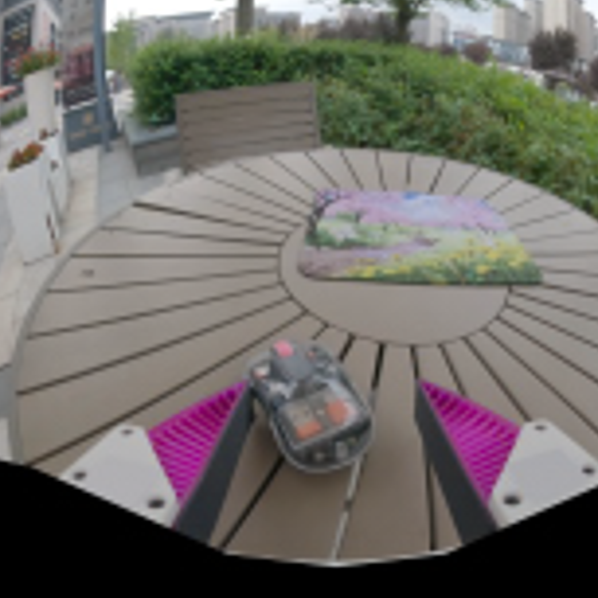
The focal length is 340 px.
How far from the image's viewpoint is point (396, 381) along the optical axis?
241 millimetres

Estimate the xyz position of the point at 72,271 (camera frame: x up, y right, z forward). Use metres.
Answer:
(0.023, -0.282, 0.352)

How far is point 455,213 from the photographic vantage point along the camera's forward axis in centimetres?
43.2

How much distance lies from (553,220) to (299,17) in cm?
559.0

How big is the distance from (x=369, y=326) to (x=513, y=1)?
6.989m

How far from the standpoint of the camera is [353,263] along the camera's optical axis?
352 mm

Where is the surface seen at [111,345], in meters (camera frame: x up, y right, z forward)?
(-0.046, -0.166, 0.268)

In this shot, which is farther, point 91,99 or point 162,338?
point 91,99

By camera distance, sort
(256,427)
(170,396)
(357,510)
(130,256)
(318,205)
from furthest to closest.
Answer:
(318,205)
(130,256)
(170,396)
(256,427)
(357,510)

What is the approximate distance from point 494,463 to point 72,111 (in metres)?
5.545

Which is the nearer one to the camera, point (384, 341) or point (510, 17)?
point (384, 341)

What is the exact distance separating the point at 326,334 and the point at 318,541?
16.8 centimetres

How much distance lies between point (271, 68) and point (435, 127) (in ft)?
6.879

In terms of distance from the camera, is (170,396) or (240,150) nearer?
(170,396)

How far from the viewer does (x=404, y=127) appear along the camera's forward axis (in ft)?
7.141

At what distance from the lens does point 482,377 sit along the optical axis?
0.762 feet

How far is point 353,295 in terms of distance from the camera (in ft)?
1.044

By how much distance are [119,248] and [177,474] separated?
371mm

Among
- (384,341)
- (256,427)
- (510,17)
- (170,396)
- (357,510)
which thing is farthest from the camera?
(510,17)

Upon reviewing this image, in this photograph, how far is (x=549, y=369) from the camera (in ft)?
0.736

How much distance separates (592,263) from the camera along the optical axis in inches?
12.81

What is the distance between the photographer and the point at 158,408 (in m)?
0.225

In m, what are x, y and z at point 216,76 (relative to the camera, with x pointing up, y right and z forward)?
(2.194, -0.899, 2.850)
